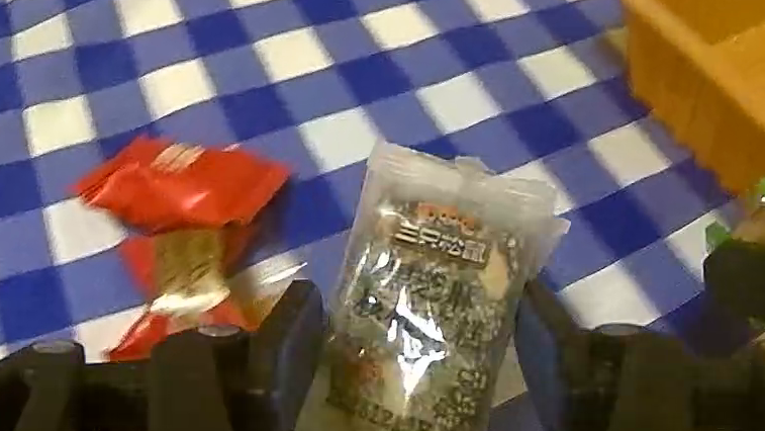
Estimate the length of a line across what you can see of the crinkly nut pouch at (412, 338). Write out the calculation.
Physical span ≈ 3.5 cm
Edge pixels: (333, 312), (500, 369)
Span in pixels = sqrt((500 - 333)^2 + (369 - 312)^2) = 176 px
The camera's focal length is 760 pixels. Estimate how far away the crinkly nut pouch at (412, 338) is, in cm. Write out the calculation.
Distance = focal length * physical span / span in pixels = 760 * 3.5 / 176 = 15.1 cm
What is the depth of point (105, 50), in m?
0.330
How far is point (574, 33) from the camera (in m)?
0.377
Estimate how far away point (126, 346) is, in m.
0.210
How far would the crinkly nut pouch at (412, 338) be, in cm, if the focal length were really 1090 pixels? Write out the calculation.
Distance = focal length * physical span / span in pixels = 1090 * 3.5 / 176 = 21.7 cm
